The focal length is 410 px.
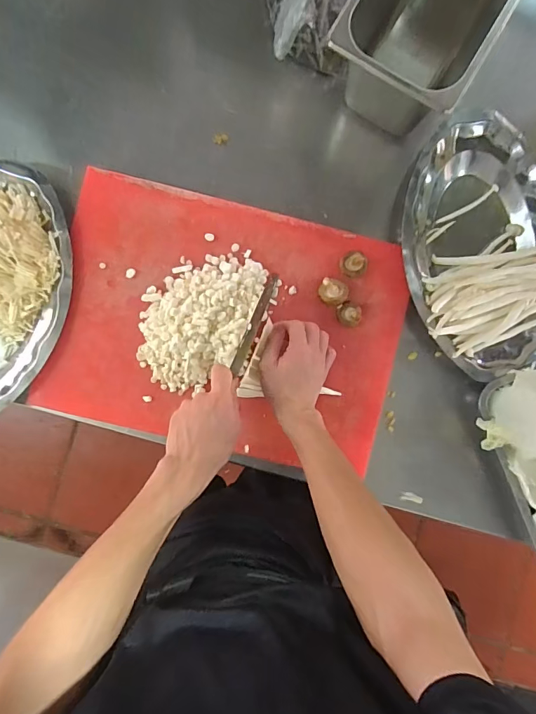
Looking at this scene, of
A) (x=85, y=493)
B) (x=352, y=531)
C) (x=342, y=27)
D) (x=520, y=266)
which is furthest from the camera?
(x=85, y=493)

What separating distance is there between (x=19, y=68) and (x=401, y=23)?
22.87 inches

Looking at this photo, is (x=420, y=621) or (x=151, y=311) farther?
(x=151, y=311)

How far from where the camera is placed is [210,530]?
1.621 ft

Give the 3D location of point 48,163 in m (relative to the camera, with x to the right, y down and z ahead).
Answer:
(-0.323, -0.285, 0.605)

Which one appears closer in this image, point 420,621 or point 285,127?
point 420,621

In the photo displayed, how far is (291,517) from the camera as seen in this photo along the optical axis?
0.54m

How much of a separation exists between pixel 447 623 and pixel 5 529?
1601mm

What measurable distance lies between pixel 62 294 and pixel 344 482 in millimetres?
454

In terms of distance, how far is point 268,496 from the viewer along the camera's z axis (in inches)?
23.80

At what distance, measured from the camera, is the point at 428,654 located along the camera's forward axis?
1.009 feet

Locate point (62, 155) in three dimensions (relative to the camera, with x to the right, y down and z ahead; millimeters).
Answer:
(-304, -298, 609)

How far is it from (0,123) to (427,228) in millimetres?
656

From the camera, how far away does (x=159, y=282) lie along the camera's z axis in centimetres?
59.4

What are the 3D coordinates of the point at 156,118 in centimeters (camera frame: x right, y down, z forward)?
(-16.6, -35.5, 61.4)

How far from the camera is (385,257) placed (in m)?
0.59

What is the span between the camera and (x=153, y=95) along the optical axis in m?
0.61

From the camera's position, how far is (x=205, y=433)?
46.5 cm

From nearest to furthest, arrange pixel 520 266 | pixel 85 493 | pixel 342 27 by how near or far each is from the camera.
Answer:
pixel 342 27, pixel 520 266, pixel 85 493

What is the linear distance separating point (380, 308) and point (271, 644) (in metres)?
0.43

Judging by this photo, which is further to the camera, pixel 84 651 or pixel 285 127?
pixel 285 127

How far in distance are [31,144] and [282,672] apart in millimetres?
721

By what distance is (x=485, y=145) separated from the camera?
0.60 meters
